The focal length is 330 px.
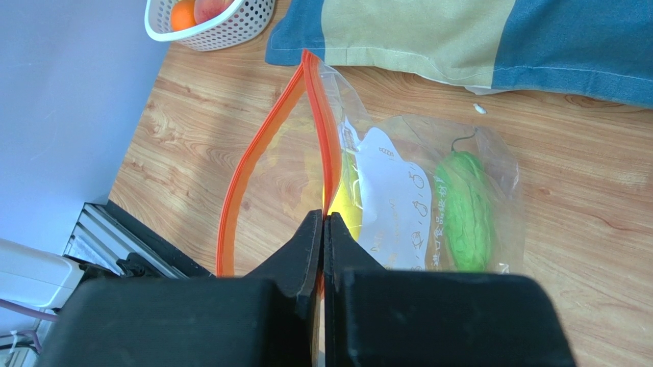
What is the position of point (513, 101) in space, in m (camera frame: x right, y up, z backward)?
(0.203, 0.086, -0.347)

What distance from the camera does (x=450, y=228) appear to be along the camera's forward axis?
0.289m

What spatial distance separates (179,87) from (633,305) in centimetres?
69.4

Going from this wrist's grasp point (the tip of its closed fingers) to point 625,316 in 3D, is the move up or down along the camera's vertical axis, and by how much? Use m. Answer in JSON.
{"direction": "down", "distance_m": 0.096}

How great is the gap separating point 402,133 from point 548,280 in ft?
0.671

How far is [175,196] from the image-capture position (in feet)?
1.857

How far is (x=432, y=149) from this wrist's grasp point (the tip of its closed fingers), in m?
0.237

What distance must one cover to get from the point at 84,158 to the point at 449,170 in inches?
27.08

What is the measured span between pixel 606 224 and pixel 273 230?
365 mm

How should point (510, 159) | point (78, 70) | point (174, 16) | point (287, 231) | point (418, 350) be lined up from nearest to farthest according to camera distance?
point (418, 350)
point (510, 159)
point (287, 231)
point (174, 16)
point (78, 70)

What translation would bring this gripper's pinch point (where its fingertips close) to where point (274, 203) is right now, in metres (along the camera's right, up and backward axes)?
(-0.067, -0.013, -0.317)

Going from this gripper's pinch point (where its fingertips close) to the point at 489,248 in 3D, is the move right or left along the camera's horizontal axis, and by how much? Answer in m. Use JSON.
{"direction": "right", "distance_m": 0.152}

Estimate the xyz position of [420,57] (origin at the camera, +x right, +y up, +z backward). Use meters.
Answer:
(0.101, 0.130, -0.339)

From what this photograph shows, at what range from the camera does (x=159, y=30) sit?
0.555 metres

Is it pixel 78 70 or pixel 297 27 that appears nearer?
pixel 297 27

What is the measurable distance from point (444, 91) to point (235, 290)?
1.310ft

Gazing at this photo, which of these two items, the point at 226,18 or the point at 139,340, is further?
the point at 226,18

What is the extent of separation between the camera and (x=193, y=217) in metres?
0.536

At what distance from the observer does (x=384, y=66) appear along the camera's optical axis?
36.6 cm

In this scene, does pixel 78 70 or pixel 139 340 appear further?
pixel 78 70

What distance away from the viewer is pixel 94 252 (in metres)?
0.642

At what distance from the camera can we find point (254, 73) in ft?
1.754

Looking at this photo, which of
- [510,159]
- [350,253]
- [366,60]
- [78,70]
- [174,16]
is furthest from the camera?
[78,70]

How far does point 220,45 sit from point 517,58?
1.474ft

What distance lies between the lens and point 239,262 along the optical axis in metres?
0.475

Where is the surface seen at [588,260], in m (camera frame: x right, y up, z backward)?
(0.240, -0.070, -0.292)

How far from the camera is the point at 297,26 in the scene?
0.397 meters
